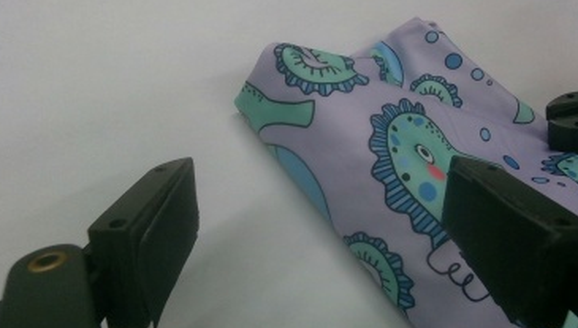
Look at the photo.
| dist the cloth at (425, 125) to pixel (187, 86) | 107 mm |
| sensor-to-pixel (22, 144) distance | 129 mm |
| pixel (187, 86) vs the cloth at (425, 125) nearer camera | The cloth at (425, 125) |
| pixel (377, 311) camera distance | 123 mm |
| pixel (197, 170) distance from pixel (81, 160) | 43 mm |
